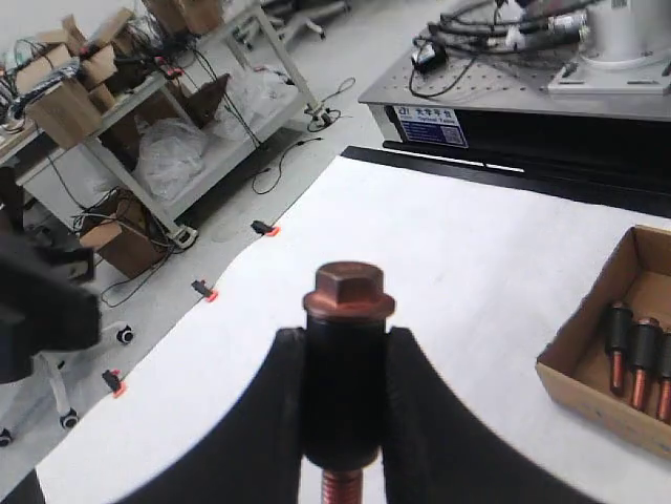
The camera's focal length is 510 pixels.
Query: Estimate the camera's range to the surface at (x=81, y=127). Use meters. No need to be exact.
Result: I'd estimate 1.98 meters.
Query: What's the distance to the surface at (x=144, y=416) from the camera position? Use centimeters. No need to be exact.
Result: About 61 centimeters from the camera.
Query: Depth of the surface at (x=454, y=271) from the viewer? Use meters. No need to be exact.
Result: Around 0.53 meters.
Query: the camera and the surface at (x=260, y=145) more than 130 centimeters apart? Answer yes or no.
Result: Yes.
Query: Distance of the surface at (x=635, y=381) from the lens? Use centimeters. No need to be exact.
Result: I'd say 37 centimeters.
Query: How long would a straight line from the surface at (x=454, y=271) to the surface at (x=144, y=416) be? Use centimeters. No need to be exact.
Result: My estimate is 40 centimeters.
